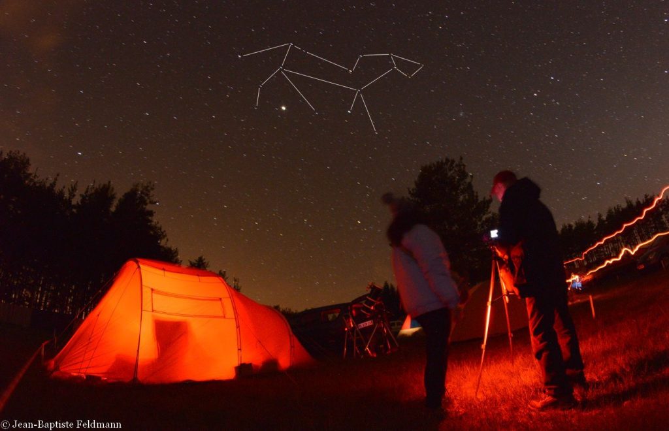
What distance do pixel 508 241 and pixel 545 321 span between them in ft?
2.01

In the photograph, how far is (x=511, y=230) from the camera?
10.5 feet

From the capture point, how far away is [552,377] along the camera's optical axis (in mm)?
2953

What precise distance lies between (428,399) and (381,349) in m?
7.60

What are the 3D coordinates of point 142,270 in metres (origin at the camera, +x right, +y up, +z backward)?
(-3.32, -0.94, -7.54)

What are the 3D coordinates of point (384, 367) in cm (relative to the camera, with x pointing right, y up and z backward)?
(78, -238, -681)

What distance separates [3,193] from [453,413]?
26946 mm

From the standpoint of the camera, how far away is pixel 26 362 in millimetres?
7473

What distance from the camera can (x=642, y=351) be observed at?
3836 mm

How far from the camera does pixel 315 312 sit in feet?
41.8

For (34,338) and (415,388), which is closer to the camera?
(415,388)

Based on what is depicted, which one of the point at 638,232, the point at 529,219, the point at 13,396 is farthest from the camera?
the point at 638,232

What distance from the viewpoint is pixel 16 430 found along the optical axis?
3.10 m

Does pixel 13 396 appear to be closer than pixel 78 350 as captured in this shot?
Yes

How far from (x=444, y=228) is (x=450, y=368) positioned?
2305 cm

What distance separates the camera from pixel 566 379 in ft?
9.64

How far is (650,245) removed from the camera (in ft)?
65.7

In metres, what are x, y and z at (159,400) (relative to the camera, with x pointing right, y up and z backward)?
(-2.01, -2.12, -4.99)

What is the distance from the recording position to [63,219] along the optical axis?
2441cm

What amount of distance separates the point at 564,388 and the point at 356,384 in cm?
308

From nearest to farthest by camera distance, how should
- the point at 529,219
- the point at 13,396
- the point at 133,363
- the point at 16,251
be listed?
the point at 529,219, the point at 13,396, the point at 133,363, the point at 16,251

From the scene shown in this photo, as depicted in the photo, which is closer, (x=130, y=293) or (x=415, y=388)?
(x=415, y=388)

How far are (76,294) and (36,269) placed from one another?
3.89m
